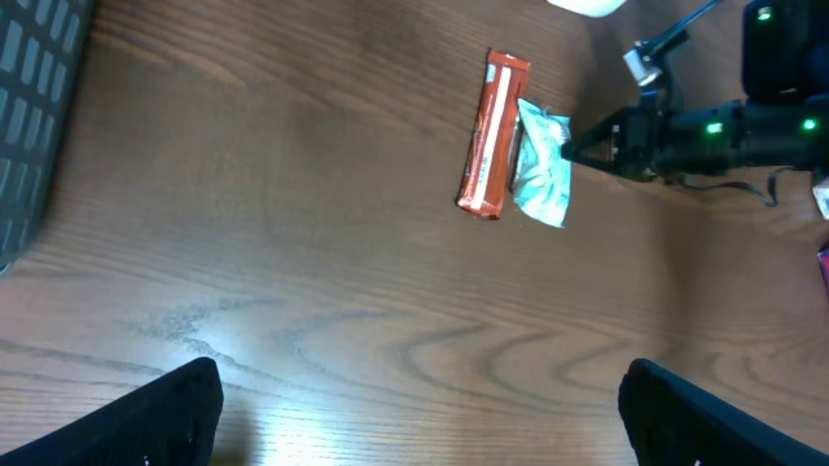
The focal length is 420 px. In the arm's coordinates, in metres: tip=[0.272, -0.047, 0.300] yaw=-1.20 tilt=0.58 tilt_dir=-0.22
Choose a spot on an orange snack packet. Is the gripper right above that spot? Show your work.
Orange snack packet: at (482, 194)
Spot straight below the gripper: (300, 273)
Error right in the image ≈ 0.181 m
Error up in the image ≈ 0.080 m
Image right, in the arm's axes = (cos(yaw), sin(yaw)) = (cos(-1.20), sin(-1.20)) = (0.362, -0.932)
Image up, in the arm's axes = (-sin(yaw), cos(yaw)) = (0.932, 0.362)
Move = error right × image right + error up × image up = 0.181 × (0.362, -0.932) + 0.080 × (0.932, 0.362) = (0.140, -0.140) m
Goal = tip + move = (0.272, -0.047) + (0.140, -0.140) = (0.412, -0.187) m
Distance to move = √(0.140² + (-0.140)²) = 0.198 m
Lined up (within 0.02 m)? 0.198 ≥ 0.02, so no
